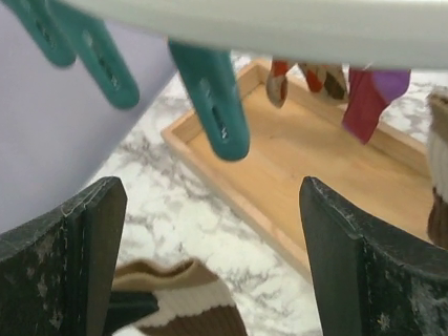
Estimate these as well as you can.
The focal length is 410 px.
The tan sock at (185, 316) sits 14.4 centimetres from the gripper's fingertips.
